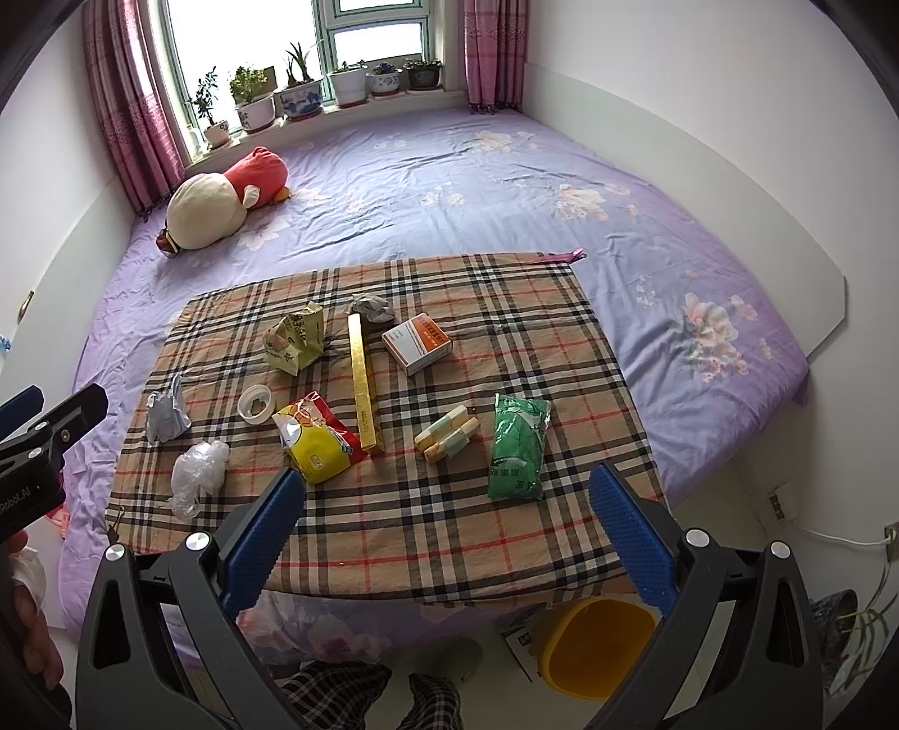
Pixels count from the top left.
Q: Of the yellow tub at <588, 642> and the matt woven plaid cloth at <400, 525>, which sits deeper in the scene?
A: the yellow tub
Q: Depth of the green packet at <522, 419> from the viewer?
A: ~28 cm
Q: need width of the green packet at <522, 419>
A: ~4 cm
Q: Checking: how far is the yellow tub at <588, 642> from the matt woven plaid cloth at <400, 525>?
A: ~73 cm
